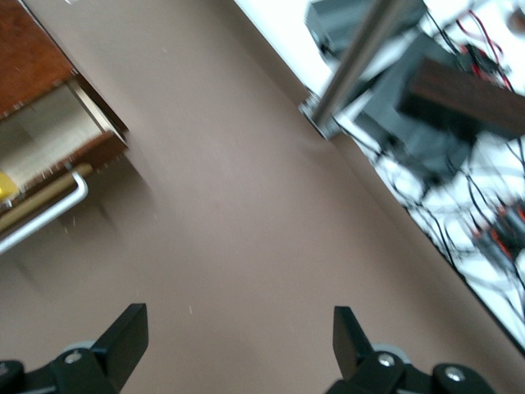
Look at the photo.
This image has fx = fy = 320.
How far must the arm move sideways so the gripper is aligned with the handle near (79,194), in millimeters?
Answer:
Left by 256 millimeters
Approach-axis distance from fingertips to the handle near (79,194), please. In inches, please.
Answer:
11.9 inches
